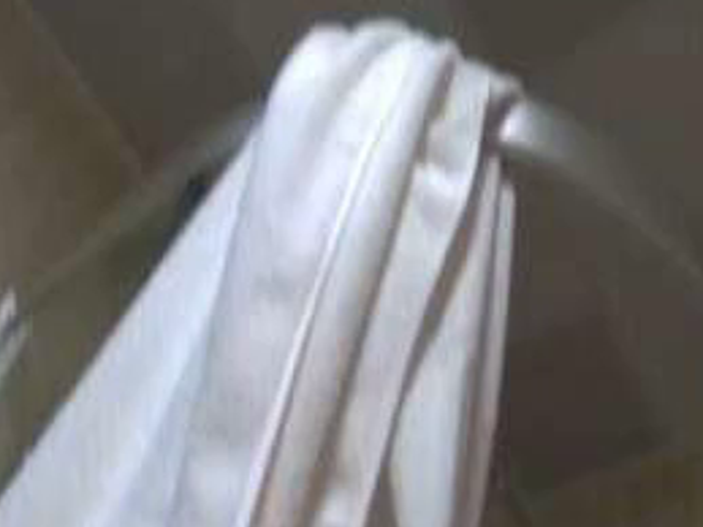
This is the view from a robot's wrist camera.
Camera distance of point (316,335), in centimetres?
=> 60.0 centimetres.
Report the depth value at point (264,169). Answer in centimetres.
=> 70.2 centimetres.
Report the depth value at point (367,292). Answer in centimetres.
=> 65.5 centimetres.
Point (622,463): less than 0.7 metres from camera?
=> Nope.
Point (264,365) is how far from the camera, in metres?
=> 0.568 metres.
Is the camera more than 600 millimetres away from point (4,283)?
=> Yep.
